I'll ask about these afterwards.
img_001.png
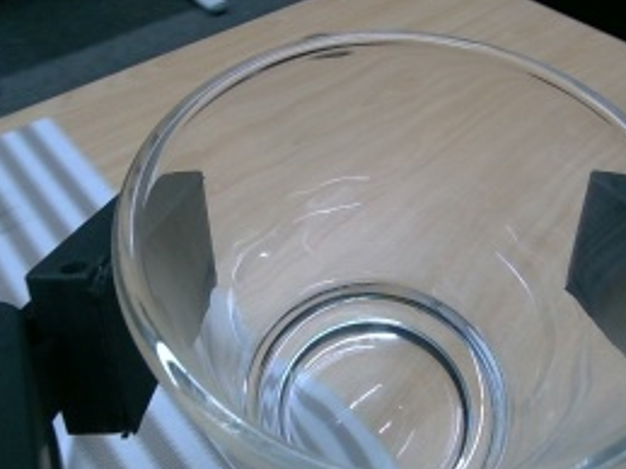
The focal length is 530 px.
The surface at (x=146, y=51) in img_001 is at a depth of 174.0 centimetres.
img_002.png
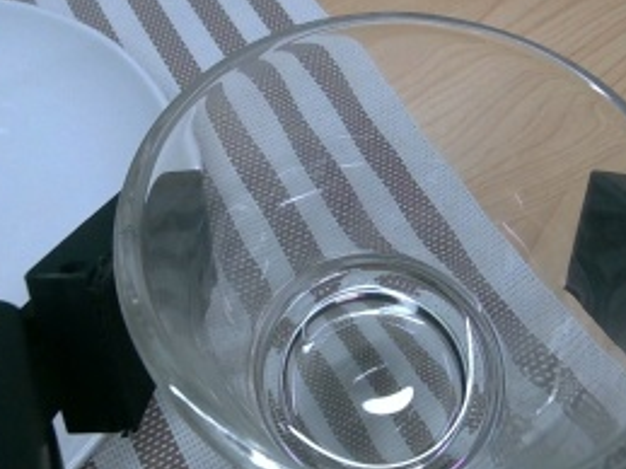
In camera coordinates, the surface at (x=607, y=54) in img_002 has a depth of 21.9 centimetres.
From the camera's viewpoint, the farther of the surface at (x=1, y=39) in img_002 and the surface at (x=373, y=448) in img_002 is the surface at (x=1, y=39) in img_002.
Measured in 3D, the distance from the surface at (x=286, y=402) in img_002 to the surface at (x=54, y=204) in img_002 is 11.0 centimetres.
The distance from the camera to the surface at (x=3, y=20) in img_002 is 21.3 centimetres.
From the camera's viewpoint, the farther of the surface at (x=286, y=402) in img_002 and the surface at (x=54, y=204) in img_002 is the surface at (x=54, y=204) in img_002.
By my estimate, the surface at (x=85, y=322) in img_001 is 7.6 centimetres from the camera.
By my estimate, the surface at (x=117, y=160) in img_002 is 19.8 centimetres from the camera.
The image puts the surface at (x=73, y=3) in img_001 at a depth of 195.7 centimetres.
